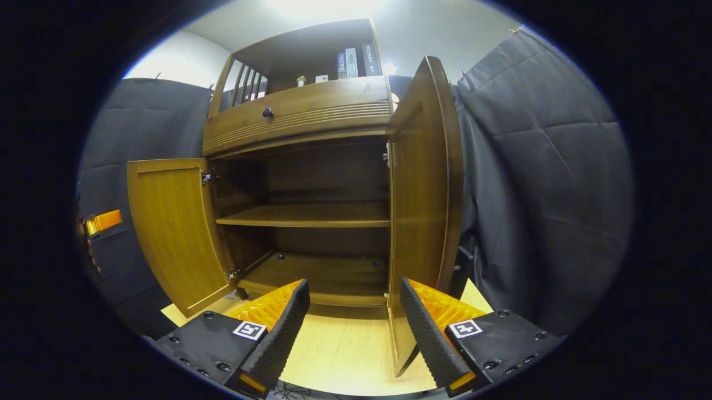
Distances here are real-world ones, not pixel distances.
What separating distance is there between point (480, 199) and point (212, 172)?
1.392 meters

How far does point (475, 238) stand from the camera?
3.453ft

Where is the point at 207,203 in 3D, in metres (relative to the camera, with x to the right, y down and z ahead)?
(-0.489, 0.011, 0.471)

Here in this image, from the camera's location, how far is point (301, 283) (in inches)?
5.14

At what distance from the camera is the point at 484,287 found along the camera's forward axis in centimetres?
86.7

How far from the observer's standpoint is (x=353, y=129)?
15.12 inches

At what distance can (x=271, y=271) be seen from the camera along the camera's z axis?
0.669 metres

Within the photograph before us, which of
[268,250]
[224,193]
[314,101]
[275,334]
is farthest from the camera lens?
[268,250]

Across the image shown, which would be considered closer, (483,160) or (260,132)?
(260,132)

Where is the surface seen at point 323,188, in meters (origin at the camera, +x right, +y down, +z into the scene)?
(-0.137, -0.057, 0.767)

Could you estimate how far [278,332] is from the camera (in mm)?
64

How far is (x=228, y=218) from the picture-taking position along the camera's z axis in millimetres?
525

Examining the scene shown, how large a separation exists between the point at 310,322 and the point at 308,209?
45.2 cm

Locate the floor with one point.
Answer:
[341, 350]

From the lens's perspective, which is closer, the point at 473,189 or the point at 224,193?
the point at 224,193

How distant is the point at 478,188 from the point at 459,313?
1.201 metres

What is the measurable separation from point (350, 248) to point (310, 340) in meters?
0.506

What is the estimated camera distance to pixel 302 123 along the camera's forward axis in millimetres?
387

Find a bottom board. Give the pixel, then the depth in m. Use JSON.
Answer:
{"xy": [324, 275], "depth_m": 0.663}
